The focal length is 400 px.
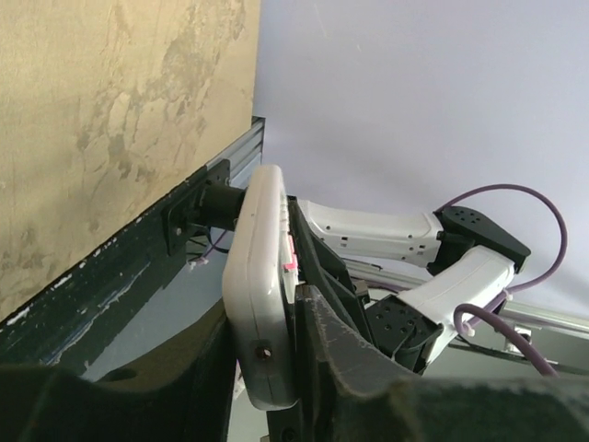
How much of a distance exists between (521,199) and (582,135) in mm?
145

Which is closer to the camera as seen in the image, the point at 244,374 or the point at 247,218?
the point at 244,374

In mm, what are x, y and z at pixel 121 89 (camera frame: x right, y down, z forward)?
(-157, -119, 358)

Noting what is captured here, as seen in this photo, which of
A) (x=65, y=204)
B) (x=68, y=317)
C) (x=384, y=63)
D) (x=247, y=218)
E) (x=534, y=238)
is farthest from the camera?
(x=534, y=238)

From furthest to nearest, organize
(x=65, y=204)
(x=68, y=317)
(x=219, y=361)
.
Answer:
(x=68, y=317) > (x=65, y=204) > (x=219, y=361)

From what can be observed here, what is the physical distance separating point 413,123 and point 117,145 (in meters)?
0.54

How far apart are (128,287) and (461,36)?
63.1 cm

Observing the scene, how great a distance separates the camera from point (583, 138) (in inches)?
26.54

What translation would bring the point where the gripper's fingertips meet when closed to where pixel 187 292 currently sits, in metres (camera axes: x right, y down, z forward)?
(-0.157, 0.084, 0.460)

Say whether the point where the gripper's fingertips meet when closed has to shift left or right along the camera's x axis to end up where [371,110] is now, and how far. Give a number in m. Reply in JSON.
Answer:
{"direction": "right", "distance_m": 0.152}

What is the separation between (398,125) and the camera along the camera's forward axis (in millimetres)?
739

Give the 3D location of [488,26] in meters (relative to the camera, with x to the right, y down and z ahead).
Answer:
(0.312, -0.313, 0.633)

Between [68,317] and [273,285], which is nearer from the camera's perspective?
[273,285]

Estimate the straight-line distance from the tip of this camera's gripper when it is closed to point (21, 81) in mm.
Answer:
234

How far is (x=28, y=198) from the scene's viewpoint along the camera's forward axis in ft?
0.92

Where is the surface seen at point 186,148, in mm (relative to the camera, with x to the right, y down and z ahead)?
(-140, -93, 512)

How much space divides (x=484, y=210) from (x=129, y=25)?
69.6 cm

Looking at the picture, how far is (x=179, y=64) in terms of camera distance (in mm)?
445

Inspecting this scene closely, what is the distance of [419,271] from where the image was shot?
0.80m

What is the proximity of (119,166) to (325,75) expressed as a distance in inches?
18.61

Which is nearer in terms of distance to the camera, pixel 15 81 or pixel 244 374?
pixel 244 374

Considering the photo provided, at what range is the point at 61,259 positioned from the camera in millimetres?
329

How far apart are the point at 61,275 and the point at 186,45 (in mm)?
285

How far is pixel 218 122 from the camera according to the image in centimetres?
59.5

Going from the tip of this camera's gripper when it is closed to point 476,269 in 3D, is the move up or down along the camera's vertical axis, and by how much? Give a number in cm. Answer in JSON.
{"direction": "down", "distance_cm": 2.9}

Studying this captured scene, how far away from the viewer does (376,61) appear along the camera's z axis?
27.54 inches

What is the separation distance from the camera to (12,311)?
291mm
